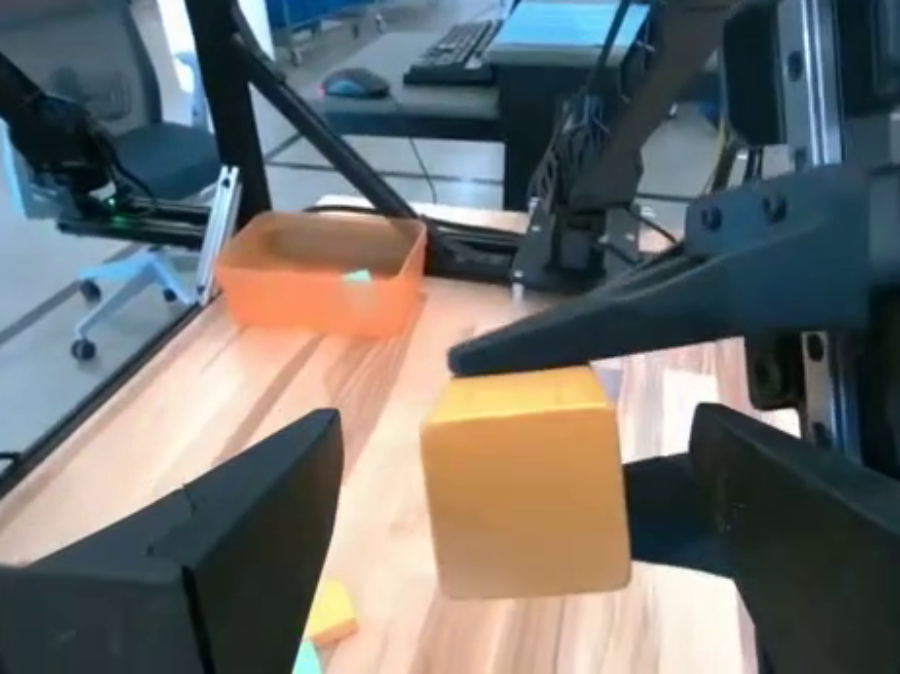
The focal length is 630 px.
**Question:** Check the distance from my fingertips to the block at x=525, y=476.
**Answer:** 12 millimeters

